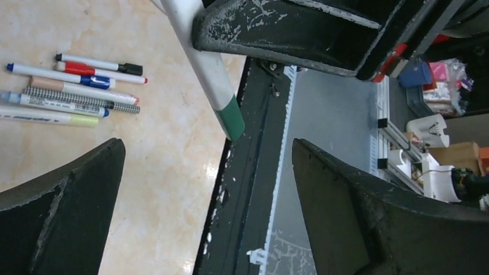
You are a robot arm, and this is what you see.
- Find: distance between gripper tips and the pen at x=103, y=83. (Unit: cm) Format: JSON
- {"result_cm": 24.8}
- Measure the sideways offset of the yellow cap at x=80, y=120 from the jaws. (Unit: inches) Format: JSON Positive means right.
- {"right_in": -5.5}
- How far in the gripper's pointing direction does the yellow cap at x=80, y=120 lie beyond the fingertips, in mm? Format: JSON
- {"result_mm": 124}
